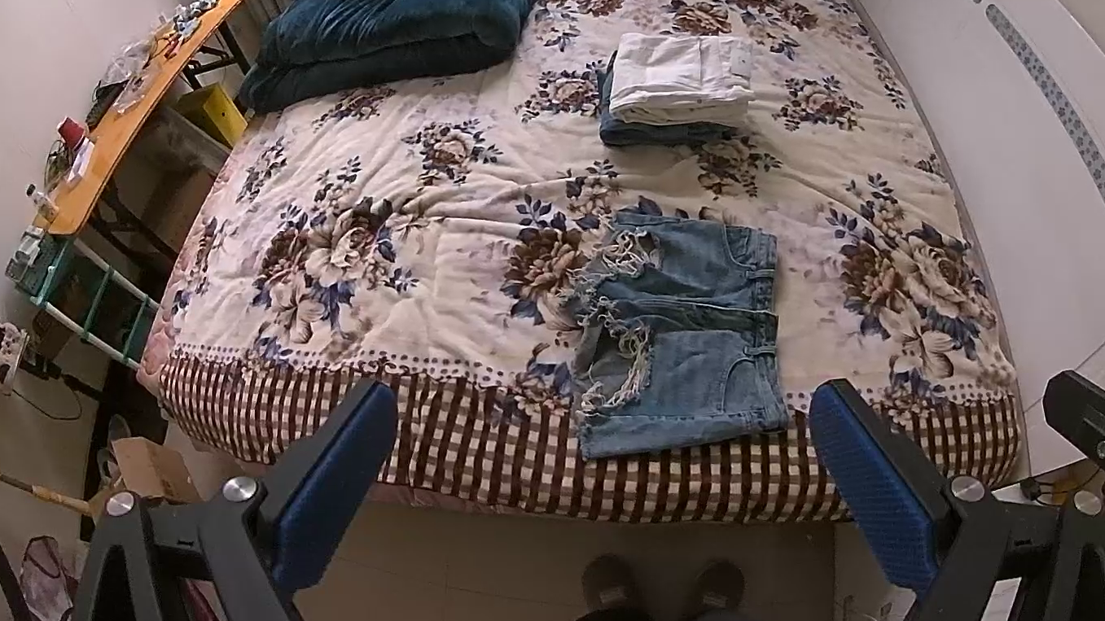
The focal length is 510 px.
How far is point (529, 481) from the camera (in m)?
0.670
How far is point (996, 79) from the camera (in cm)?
81.8
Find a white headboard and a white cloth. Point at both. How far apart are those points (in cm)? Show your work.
White headboard: pixel (998, 102), depth: about 81.5 cm
White cloth: pixel (664, 77), depth: about 94.8 cm
Gap across the image: about 74.1 cm
Depth gap = 94.8 - 81.5 = 13.3 cm
Total distance = sqrt(gap across the image^2 + depth gap^2) = sqrt(74.1^2 + 13.3^2) = 75.3 cm
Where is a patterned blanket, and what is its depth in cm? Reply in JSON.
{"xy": [405, 235], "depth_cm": 93.7}
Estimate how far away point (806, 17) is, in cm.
128.8
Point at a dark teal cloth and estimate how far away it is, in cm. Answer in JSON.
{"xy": [401, 26], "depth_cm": 113.3}
